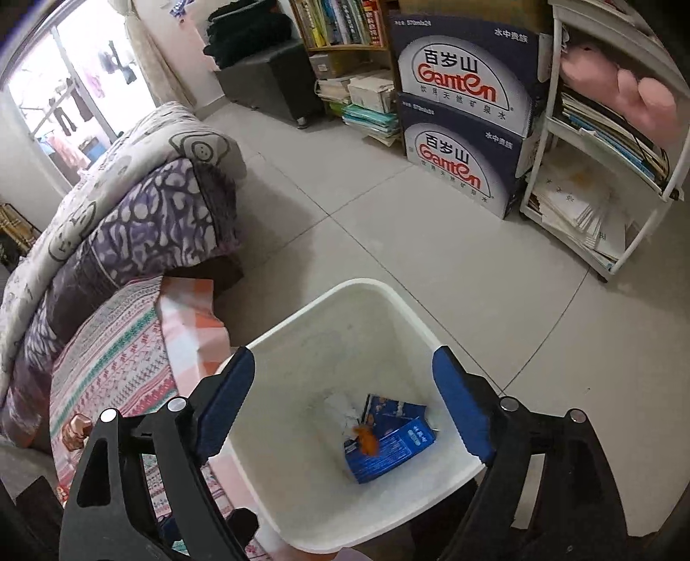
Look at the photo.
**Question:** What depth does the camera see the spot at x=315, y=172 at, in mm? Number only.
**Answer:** 827

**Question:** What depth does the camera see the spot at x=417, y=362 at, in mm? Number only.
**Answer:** 299

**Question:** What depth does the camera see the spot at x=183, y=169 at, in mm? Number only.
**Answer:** 416

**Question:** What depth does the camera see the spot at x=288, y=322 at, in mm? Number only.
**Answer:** 261

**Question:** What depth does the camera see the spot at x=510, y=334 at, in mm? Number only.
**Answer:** 444

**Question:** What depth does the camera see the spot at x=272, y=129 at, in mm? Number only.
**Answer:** 1132

